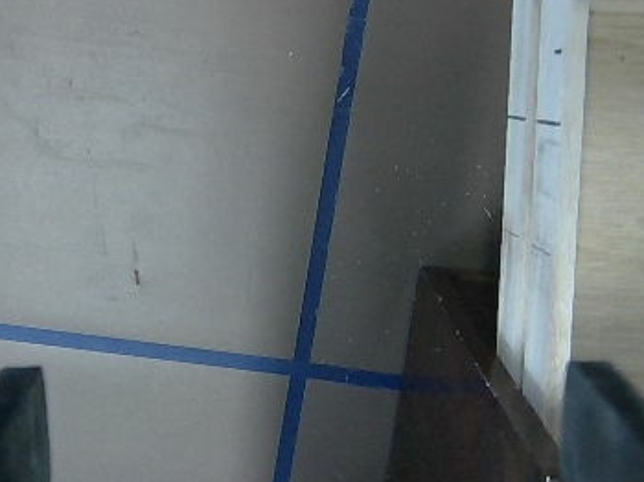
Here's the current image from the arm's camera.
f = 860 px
How much distance separates the camera from the point at 416,48?
a) 25.5 cm b) 46.5 cm c) 84.7 cm
b
How much distance separates the camera from the point at 517,251?
a) 114.3 cm b) 20.5 cm c) 64.4 cm d) 36.3 cm
d
How much distance separates the camera from the point at 208,138?
a) 47.0 cm b) 97.3 cm
a
How much distance separates the camera from the point at 346,475?
a) 53.8 cm b) 93.4 cm c) 162.2 cm d) 281.7 cm
a
How much distance separates the camera from the point at 278,355?
a) 161.0 cm b) 51.2 cm c) 109.9 cm d) 75.0 cm
b
How much distance separates the camera from the point at 299,420?
a) 27.4 cm b) 14.3 cm c) 52.5 cm
c
Quick one: depth of the point at 328,280?
a) 50.0 cm b) 79.7 cm
a
How far is it from the point at 299,420 over to the point at 278,355?
a) 8.2 cm b) 4.3 cm
b
